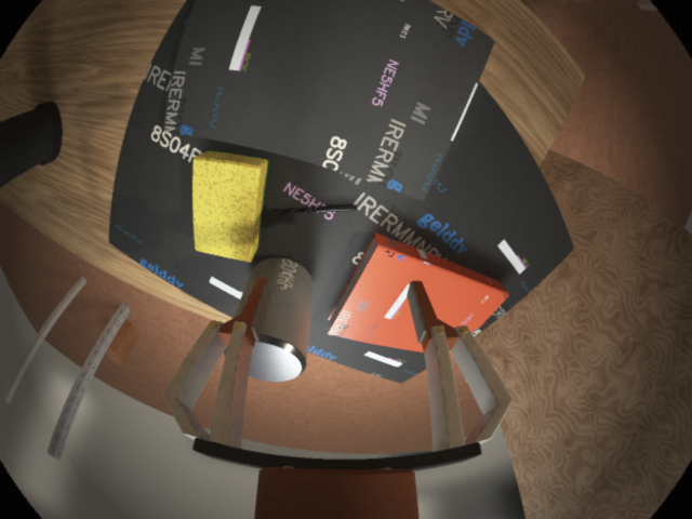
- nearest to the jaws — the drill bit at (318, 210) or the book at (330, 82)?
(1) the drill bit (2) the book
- 1
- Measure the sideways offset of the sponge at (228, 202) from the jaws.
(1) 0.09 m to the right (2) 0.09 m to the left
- 2
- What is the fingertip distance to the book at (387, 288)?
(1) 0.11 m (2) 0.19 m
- 1
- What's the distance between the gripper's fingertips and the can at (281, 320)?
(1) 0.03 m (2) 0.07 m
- 2
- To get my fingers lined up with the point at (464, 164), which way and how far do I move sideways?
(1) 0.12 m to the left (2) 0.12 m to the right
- 2
